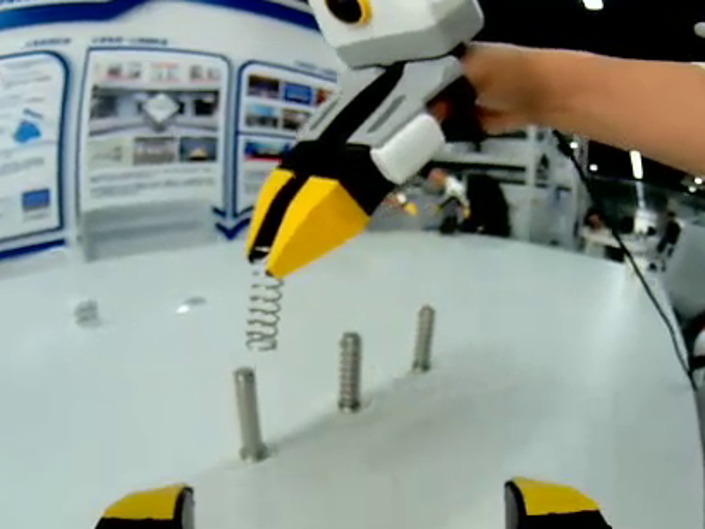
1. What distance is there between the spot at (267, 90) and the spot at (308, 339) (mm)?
2399 millimetres
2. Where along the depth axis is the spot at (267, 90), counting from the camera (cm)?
230.9 centimetres
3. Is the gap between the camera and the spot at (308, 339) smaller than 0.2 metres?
no
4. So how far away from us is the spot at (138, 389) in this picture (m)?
0.250 metres
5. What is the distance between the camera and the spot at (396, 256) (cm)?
94.5 centimetres
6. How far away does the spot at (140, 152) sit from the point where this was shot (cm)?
180.6 centimetres
